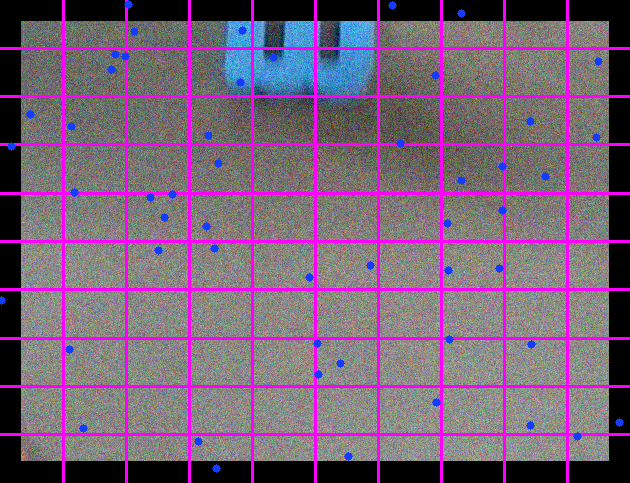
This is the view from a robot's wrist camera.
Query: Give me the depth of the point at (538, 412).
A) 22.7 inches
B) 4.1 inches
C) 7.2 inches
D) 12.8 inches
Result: C
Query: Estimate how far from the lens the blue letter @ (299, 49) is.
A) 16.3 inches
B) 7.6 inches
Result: B
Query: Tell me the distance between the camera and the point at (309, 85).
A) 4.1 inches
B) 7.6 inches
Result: B
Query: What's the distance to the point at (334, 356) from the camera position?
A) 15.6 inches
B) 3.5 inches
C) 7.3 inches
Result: C
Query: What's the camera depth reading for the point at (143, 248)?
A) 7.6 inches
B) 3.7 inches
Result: A
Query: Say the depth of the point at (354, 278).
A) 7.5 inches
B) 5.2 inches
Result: A
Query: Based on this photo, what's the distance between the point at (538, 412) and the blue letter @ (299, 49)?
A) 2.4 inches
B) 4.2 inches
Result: B
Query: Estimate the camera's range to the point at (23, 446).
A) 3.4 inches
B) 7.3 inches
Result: B
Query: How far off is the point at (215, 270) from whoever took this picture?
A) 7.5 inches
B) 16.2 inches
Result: A
